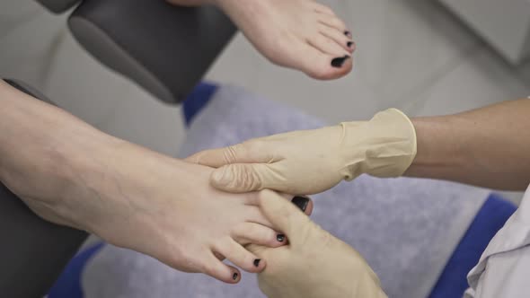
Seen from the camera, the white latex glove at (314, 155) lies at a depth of 0.84 m.
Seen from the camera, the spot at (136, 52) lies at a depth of 0.96 m.
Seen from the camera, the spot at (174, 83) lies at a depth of 0.98 m.
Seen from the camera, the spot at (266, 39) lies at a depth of 0.97 m.
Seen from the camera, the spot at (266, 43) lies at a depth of 0.97 m.
